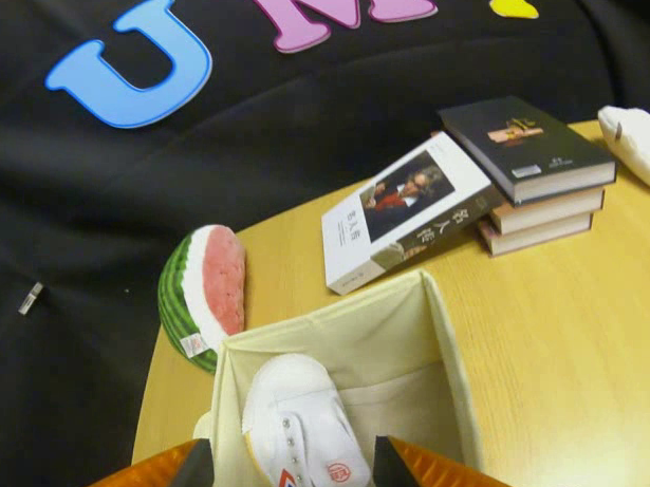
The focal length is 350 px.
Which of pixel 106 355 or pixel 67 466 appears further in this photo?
pixel 106 355

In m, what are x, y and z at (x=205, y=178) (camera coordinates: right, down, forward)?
(-0.257, -0.175, 0.728)

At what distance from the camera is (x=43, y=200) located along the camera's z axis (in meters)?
0.639

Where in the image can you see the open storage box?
(445, 361)

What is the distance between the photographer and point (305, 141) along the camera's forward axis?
713 mm

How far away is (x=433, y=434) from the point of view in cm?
28.5

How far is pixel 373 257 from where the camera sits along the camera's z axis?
45.1cm

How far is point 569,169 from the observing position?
0.339 metres

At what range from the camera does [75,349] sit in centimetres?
71.4

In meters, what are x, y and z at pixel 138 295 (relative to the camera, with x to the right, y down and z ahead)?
(-0.526, 0.149, 0.873)

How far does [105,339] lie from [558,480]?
1055mm

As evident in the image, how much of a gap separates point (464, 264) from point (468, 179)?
0.137 meters

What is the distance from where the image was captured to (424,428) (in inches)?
11.56

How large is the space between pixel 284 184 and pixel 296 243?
0.204 m

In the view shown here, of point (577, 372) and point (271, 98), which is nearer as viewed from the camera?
point (577, 372)

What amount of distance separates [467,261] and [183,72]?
2.086 feet

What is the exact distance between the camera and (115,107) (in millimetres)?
575

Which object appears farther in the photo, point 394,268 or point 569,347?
point 394,268
